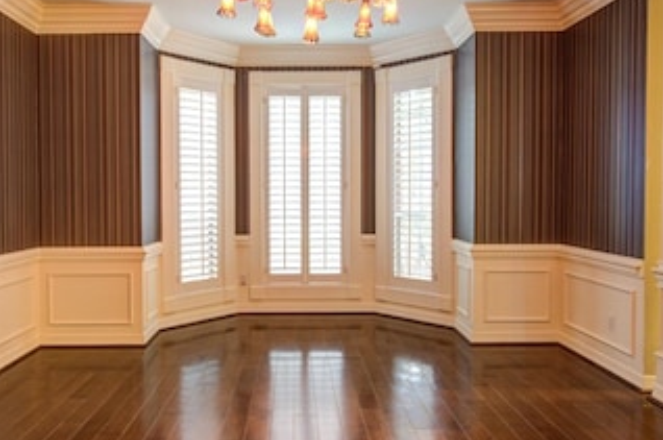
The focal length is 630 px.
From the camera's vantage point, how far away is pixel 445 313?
5893 millimetres

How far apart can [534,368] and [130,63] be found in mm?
3894

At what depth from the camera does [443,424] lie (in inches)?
138

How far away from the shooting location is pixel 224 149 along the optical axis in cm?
615

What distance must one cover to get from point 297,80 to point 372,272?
6.88 feet

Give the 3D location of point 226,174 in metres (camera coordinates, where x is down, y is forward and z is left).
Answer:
(-0.46, 6.19, 1.07)

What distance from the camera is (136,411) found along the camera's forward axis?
3.60 meters

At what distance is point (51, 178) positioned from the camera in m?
5.00

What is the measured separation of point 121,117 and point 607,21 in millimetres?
3721

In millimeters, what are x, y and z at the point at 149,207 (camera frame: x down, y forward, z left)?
(-109, 5239, 1563)

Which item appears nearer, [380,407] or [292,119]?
[380,407]

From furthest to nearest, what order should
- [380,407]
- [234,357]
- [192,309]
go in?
1. [192,309]
2. [234,357]
3. [380,407]

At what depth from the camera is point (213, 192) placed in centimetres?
606

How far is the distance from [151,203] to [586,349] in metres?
3.66

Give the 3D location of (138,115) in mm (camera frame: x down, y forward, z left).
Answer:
(-856, 5021, 1591)

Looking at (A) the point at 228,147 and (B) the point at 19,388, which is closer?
(B) the point at 19,388

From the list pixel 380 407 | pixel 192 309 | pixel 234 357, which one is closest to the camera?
pixel 380 407

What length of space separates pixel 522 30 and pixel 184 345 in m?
3.81

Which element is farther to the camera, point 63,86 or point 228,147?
point 228,147

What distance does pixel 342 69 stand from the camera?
20.8 ft

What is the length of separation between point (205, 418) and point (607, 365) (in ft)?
9.33

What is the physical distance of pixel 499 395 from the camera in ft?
13.2

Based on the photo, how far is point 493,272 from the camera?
5327 millimetres
